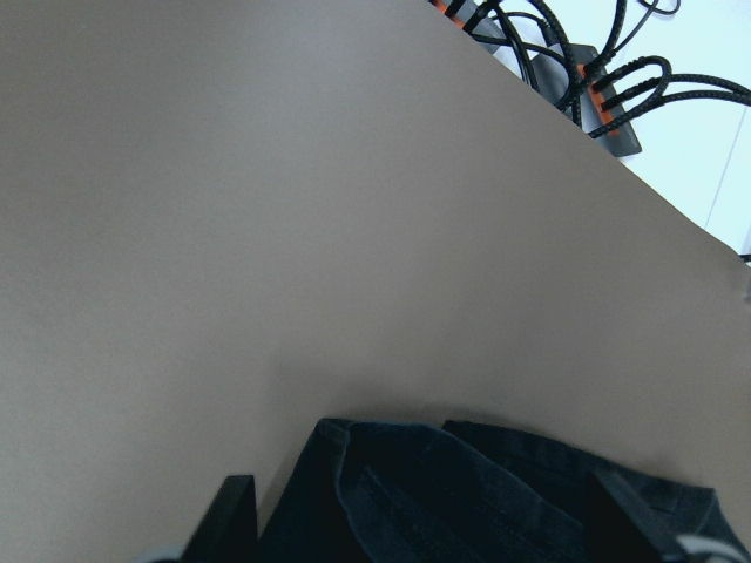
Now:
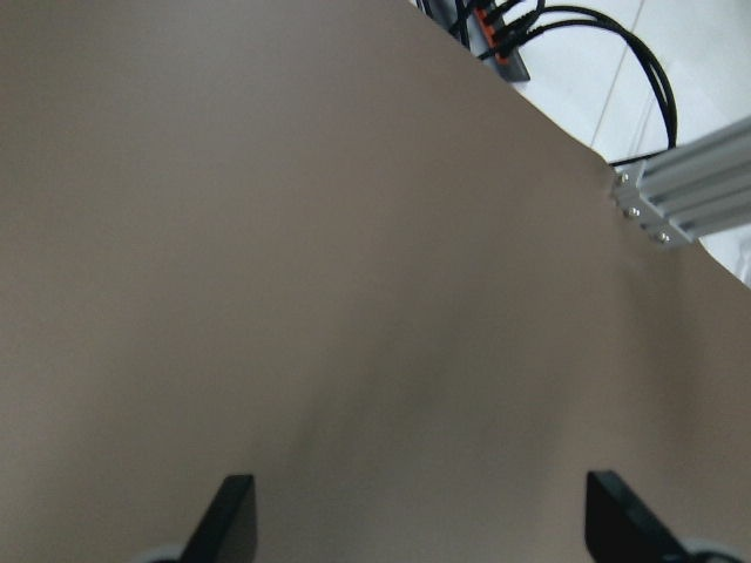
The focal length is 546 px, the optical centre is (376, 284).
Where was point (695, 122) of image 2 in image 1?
out of view
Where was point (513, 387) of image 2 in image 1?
[626, 460]
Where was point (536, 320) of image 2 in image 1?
[652, 380]
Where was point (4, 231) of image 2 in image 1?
[66, 286]
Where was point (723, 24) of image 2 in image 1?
out of view
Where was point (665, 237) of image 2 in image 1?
out of view
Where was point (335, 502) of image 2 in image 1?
out of view
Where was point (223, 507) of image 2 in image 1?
on the gripper
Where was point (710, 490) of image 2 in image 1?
out of view
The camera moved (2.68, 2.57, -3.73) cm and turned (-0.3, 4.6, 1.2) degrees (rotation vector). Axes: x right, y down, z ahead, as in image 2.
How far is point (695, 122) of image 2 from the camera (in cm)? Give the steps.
In image 1: out of view, so can't triangulate
Estimated depth ≈ 58.9 cm
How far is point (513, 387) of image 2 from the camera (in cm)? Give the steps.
In image 1: (626, 460)
Lens distortion: small
Corrected for the turn = (626, 460) rotated by (0.3, -4.6, -1.2) degrees = (578, 447)
Disparity in x = 578 - 513 = 65 px
Pixels from centre = 578 - 376 = 202 px
Depth = (focal length * move right - pixels from centre * move ahead) / disparity = (546 * 2.68 - 202 * (-3.73)) / 65 = (1463.28 - (-753.46)) / 65 = 2216.74 / 65 = 34.1 cm
